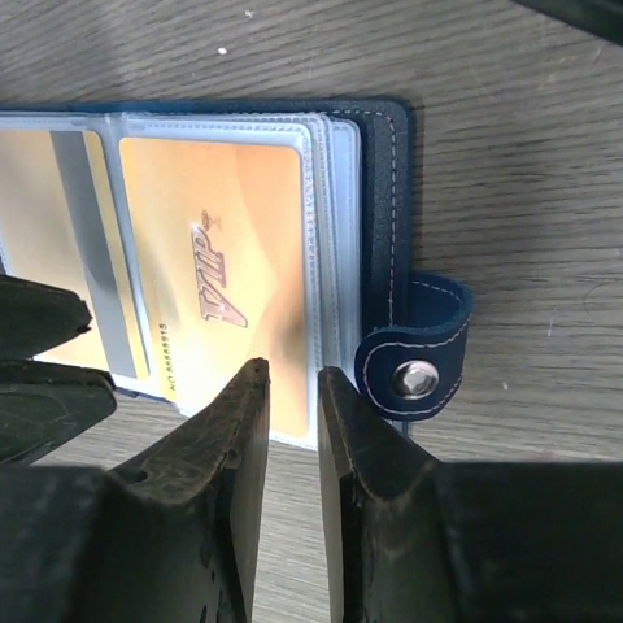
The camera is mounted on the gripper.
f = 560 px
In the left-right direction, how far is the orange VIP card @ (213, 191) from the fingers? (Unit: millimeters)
left: 20 millimeters
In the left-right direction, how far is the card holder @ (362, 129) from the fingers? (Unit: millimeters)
right: 16 millimeters
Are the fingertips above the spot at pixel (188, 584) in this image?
yes
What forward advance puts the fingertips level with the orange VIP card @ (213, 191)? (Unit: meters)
0.034 meters
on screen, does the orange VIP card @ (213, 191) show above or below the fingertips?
above
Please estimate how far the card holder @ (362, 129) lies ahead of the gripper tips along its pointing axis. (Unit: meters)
0.030 meters
